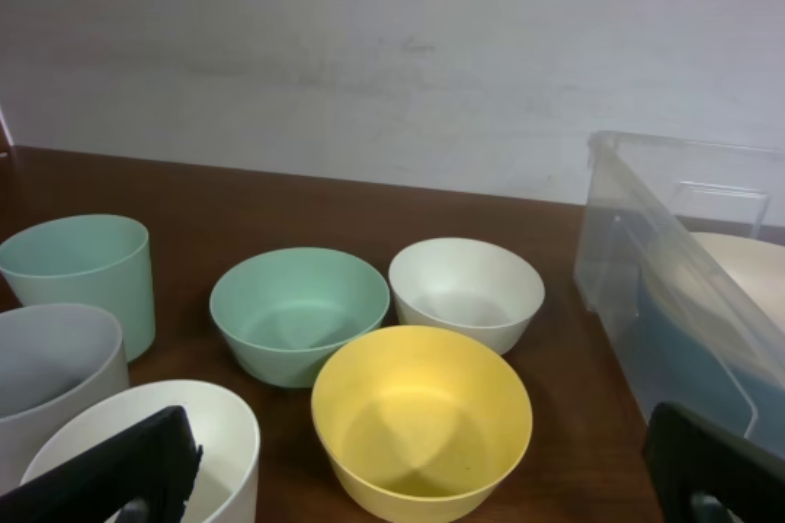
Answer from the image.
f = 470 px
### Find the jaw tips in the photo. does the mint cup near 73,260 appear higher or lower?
The mint cup near 73,260 is higher in the photo.

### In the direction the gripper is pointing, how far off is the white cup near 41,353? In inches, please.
It's 4.8 in.

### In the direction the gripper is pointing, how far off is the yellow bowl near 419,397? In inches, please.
It's 6.6 in.

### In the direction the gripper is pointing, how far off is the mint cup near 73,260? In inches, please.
It's 8.2 in.

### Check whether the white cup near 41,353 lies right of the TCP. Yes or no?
No.

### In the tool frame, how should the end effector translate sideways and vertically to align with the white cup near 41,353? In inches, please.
The in-plane displacement from the gripper axis to the white cup near 41,353 amounts to 7.7 in to the left and 2.9 in down.

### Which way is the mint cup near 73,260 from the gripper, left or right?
left

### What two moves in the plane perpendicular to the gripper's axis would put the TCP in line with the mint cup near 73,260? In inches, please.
In the gripper's frame, pointing the fingers straight at the mint cup near 73,260 calls for a shift of 9.3 in to the left and 2.5 in down.

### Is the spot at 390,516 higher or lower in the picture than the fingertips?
In the picture, the spot at 390,516 appears lower than the fingertips.

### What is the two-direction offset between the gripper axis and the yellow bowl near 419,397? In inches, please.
Move the gripper 0.2 in to the left and 5.6 in down.

